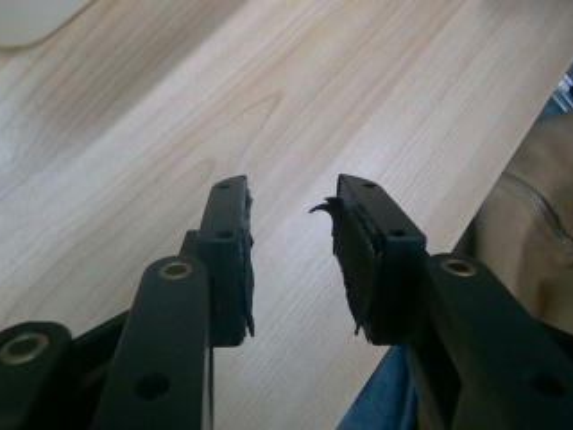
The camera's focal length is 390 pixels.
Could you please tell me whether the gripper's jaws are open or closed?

Open, holding nothing

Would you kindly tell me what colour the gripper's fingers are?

The gripper's fingers are black.

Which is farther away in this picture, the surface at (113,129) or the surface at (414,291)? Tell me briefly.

The surface at (113,129) is the more distant one.

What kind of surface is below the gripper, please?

It is a flat, light surface with a wood-grain pattern.

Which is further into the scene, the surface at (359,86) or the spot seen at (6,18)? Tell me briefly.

The surface at (359,86).

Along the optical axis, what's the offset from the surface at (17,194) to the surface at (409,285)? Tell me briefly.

Estimated -6.6 centimetres.

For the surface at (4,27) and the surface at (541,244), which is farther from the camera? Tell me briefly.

That would be the surface at (541,244).

